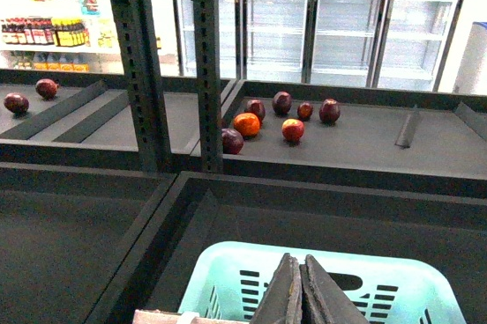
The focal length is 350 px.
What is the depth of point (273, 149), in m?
1.188
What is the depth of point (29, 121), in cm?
121.8
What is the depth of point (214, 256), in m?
0.428
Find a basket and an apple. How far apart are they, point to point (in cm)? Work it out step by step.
Basket: at (403, 296), depth ≈ 43.1 cm
Apple: at (294, 128), depth ≈ 121.7 cm
Difference in the image plane ≈ 35.3 cm
Depth difference = 121.7 - 43.1 = 78.6 cm
Distance = √(difference in the image plane² + depth difference²) = √(35.3² + 78.6²) = 86.2 cm
